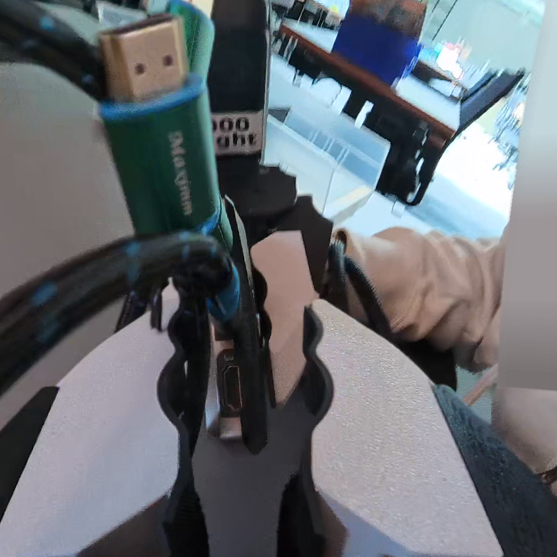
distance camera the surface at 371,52 approx. 1.761 m
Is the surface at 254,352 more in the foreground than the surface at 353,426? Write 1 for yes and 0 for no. 0
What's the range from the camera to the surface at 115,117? approx. 0.076 m
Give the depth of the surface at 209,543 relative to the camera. approx. 0.187 m
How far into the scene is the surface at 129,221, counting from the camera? approx. 0.372 m
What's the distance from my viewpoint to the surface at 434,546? approx. 0.060 m
